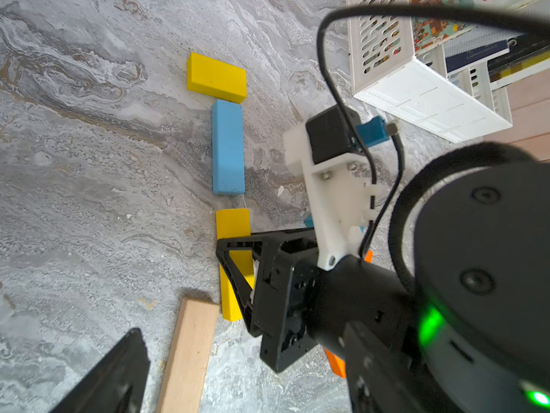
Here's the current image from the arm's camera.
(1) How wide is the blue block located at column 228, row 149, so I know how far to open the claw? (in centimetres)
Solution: 3.1 cm
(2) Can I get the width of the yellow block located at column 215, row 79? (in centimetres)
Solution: 3.3 cm
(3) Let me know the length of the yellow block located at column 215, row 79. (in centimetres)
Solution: 6.0 cm
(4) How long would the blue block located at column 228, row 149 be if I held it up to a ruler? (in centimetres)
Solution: 8.7 cm
